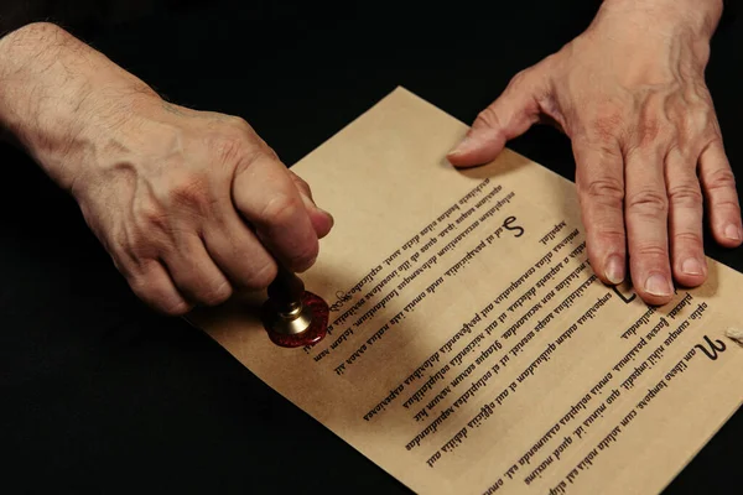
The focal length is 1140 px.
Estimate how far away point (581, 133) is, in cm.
60.0
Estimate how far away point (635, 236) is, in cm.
55.8
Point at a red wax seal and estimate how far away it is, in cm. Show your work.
Position in the image: (311, 331)
Endpoints: (282, 347), (327, 305)
Size in pixels = √((327 - 282)² + (347 - 305)²) = 62 px
Real size ≈ 2.9 cm
Depth = focal length · real size / size in pixels = 1140 · 2.9 / 62 = 53.3 cm
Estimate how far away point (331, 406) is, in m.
0.513
